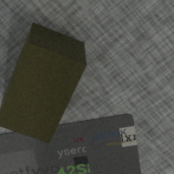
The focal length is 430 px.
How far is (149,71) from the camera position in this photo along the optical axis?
0.237m

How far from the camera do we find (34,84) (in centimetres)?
20.3

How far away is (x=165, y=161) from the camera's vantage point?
26.4 cm

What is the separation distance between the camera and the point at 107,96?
0.242 metres

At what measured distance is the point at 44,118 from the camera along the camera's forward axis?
21.2 centimetres

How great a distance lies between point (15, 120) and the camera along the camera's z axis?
0.211m

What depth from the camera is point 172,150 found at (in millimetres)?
260

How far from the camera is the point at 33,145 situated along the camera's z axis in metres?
0.253
